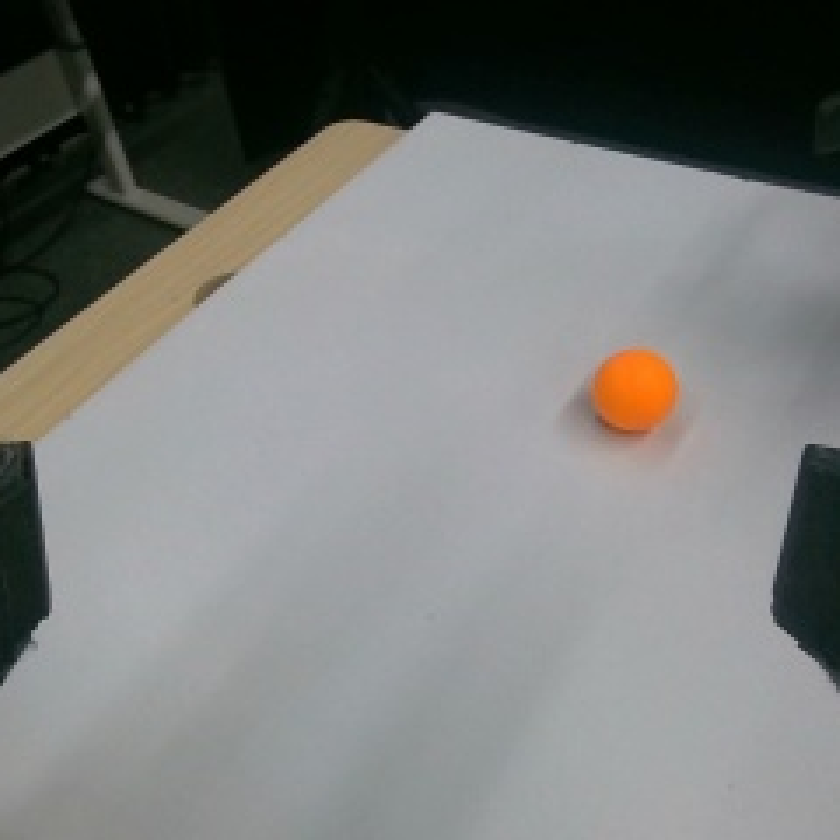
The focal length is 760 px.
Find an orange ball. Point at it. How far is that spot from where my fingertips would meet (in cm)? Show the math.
Where the fingertips would meet: at (412, 463), depth ≈ 11.2 cm
Orange ball: at (635, 390), depth ≈ 35.7 cm
Forward = object depth - fingertip depth = 35.7 - 11.2 = 24.5 cm
Right of the fingertips ≈ 12.9 cm
Down from the fingertips ≈ -2.0 cm
Distance = √(forward² + right² + down²) = √(24.5² + 12.9² + (-2.0)²) = 27.8 cm
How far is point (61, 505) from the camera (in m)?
0.395
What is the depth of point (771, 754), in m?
0.274
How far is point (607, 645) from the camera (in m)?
0.309
